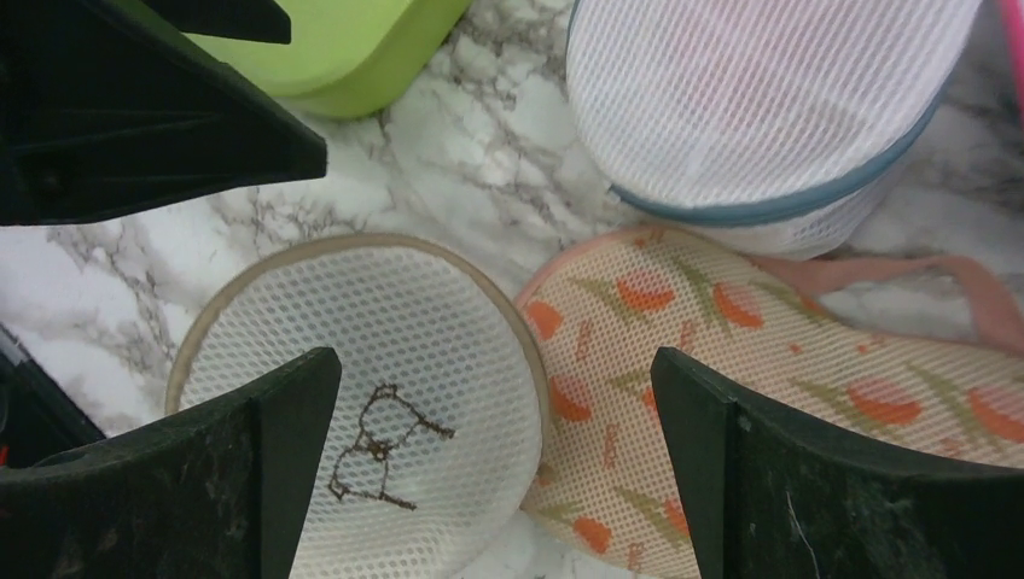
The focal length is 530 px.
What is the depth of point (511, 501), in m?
0.225
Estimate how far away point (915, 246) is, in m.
0.291
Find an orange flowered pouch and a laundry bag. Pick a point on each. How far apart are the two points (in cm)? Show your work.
Orange flowered pouch: at (645, 290), depth ≈ 27.3 cm
Laundry bag: at (755, 103), depth ≈ 21.1 cm
Offset across the image ≈ 8.1 cm
Depth offset = 27.3 - 21.1 = 6.2 cm
Total distance = √(offset across the image² + depth offset²) = √(8.1² + 6.2²) = 10.2 cm
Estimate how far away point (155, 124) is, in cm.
14.1
